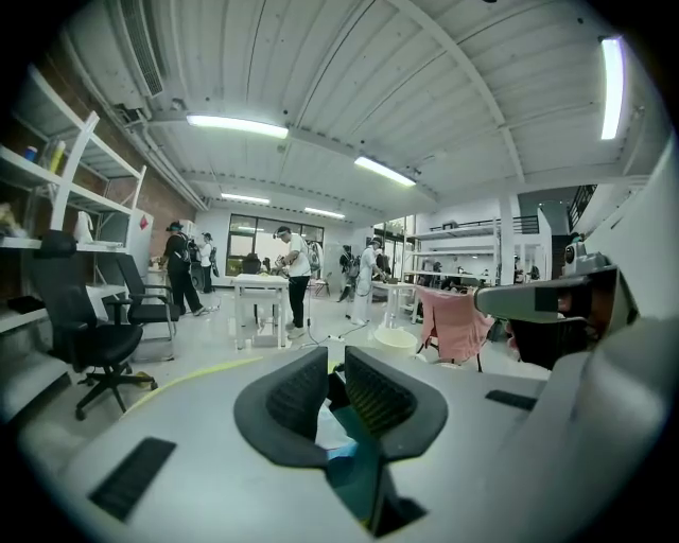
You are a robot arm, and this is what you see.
By my estimate, the surface at x=452, y=308 is four feet from the camera.
From where the picture was taken, the surface at x=360, y=119 is about six feet away.
The z-distance from the camera to the surface at x=190, y=314 is eight feet.
The 3D distance between the surface at x=190, y=314 and the surface at x=258, y=344 comes to six feet.
The distance separating the surface at x=308, y=154 and the surface at x=360, y=119 is roughly four feet.
